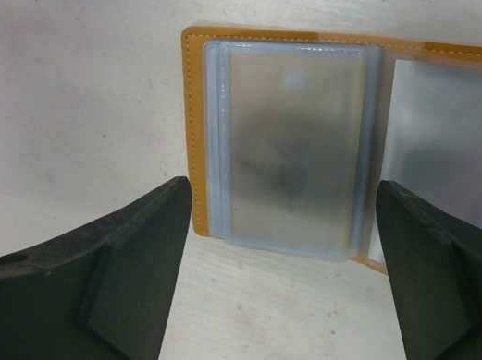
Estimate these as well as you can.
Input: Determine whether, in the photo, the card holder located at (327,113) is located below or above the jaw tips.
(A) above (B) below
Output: (A)
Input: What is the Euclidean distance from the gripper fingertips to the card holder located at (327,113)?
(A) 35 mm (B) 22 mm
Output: (A)
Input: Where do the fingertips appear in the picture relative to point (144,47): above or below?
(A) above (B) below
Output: (B)
